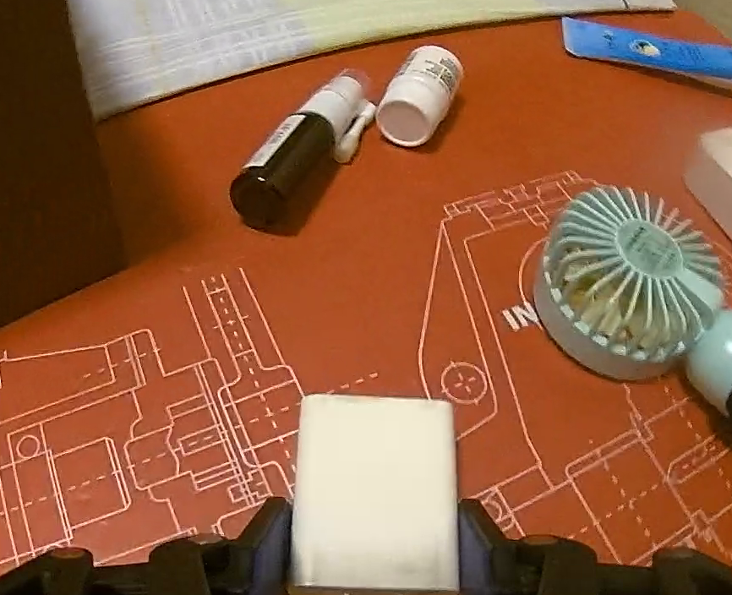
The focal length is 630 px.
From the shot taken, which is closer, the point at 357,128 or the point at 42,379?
the point at 42,379

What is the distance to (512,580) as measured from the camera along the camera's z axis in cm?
9.5

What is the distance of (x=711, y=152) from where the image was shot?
245 mm

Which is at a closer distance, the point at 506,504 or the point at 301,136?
the point at 506,504

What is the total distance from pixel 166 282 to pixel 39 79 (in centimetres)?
9.0

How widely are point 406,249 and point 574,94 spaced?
14.8cm

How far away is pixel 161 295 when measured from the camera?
0.691 feet

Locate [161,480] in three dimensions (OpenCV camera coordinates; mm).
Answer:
(-60, 52, 171)

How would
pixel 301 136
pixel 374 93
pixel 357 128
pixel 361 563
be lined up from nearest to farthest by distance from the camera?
1. pixel 361 563
2. pixel 301 136
3. pixel 357 128
4. pixel 374 93

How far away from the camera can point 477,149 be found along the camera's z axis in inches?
10.56

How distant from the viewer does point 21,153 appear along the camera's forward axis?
0.15m

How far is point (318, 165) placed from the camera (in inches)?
9.42

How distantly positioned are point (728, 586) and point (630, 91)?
0.985 feet

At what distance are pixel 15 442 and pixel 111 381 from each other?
0.124 feet

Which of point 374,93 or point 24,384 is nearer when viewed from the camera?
point 24,384

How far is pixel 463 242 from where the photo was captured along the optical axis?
234mm

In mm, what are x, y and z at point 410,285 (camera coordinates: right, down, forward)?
(15, -4, 221)

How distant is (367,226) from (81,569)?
173 millimetres

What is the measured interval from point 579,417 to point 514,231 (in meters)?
0.08

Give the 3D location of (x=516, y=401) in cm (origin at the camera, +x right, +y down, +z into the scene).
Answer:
(4.8, 3.3, 19.6)

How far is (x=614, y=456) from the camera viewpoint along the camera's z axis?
0.18 meters

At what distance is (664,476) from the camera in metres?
0.18

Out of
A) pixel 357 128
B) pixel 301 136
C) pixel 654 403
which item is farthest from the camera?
pixel 357 128
